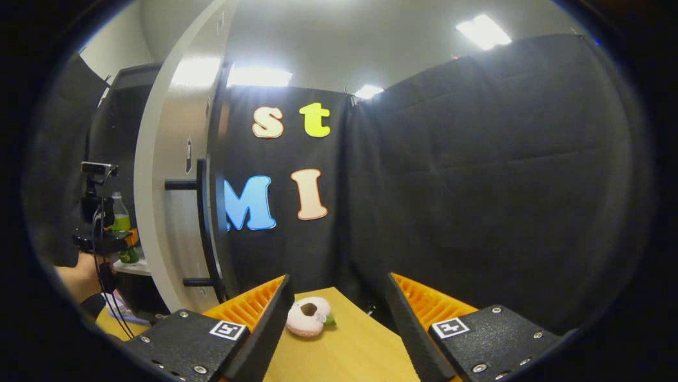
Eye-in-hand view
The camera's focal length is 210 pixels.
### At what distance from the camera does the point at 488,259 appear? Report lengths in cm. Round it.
61 centimeters.

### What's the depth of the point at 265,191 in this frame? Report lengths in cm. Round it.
96 centimeters.

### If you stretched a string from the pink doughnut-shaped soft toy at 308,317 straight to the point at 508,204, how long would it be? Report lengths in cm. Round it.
82 centimeters.

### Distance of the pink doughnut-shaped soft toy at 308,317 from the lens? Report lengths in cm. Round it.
54 centimeters.

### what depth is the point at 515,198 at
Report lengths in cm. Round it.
54 centimeters.

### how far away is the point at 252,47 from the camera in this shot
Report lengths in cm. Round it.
160 centimeters.

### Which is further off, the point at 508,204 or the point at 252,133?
The point at 252,133.

